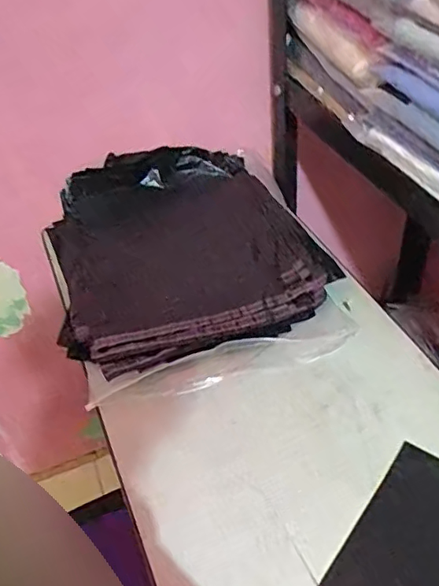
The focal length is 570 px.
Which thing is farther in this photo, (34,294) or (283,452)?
(34,294)

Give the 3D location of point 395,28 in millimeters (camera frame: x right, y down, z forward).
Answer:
(206, -309, 671)

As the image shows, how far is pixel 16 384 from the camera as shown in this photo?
4.096 ft

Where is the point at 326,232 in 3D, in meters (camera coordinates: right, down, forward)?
(0.251, -0.140, 1.323)

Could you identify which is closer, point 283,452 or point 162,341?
point 283,452

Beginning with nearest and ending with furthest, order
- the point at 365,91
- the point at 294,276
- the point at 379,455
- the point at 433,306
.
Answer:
the point at 379,455 < the point at 365,91 < the point at 294,276 < the point at 433,306

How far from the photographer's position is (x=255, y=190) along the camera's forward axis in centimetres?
102.8

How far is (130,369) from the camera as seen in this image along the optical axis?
79.6cm

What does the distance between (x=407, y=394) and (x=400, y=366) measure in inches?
1.85

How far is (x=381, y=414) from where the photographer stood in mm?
733

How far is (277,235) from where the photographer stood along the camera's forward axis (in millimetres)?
962

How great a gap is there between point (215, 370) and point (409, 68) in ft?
1.484

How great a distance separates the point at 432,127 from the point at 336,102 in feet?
0.705

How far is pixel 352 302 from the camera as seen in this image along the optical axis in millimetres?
869

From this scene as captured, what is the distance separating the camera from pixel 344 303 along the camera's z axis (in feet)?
2.842

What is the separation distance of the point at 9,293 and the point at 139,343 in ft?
1.465

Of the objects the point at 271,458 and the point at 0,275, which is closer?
the point at 271,458

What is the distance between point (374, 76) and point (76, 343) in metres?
0.553

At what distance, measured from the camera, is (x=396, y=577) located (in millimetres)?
583

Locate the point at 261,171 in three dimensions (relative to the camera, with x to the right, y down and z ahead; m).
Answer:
(0.084, -0.241, 1.134)

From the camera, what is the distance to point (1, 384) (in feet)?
4.089

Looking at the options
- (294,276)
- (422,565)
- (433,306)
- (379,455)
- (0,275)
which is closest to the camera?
(422,565)

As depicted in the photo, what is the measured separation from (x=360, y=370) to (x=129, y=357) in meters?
0.326
